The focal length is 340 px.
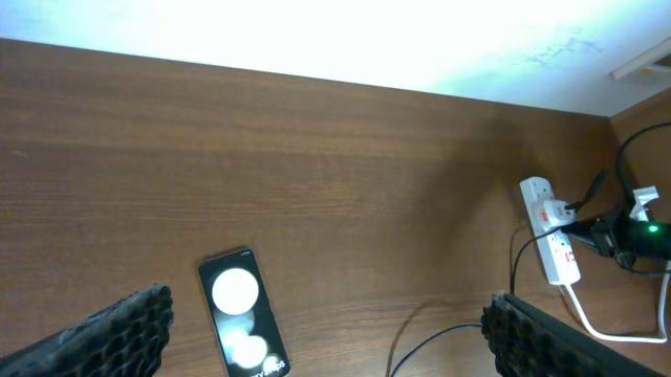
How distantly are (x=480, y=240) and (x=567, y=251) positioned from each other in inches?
7.32

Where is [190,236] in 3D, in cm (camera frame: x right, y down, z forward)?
(-18.9, 6.1, 44.1)

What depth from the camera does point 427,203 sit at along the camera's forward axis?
598 millimetres

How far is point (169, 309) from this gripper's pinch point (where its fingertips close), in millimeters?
46

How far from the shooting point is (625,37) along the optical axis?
0.611 metres

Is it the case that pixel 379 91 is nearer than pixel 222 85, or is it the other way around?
pixel 222 85

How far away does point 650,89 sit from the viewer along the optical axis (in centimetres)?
80.7

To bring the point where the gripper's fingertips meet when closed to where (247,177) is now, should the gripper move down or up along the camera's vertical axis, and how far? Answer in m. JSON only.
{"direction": "up", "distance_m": 0.051}

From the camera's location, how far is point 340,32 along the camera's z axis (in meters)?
0.516

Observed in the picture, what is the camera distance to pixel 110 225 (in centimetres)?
41.2

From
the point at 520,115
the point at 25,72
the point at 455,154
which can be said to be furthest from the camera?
the point at 520,115

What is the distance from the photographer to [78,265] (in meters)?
0.387

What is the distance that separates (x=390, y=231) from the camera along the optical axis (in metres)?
0.549

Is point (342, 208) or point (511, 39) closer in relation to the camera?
point (342, 208)

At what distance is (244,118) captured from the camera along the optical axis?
20.83 inches

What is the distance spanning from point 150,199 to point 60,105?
0.565 feet

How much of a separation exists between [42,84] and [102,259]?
9.85 inches

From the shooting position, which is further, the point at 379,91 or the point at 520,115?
the point at 520,115

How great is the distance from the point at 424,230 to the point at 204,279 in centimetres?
34.9

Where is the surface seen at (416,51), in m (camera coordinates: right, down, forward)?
(0.138, -0.235, 0.579)

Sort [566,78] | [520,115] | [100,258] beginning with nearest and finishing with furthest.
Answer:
[100,258] → [566,78] → [520,115]

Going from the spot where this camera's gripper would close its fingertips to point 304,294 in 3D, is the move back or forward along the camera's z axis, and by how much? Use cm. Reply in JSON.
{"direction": "forward", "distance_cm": 37.1}

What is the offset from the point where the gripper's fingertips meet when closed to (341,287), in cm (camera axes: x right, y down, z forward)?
(0.8, 10.7, 39.3)

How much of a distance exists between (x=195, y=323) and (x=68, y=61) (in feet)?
1.301

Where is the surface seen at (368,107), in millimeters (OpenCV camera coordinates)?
(60, -151, 627)

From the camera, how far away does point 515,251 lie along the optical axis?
631 millimetres

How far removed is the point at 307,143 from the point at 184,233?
230 mm
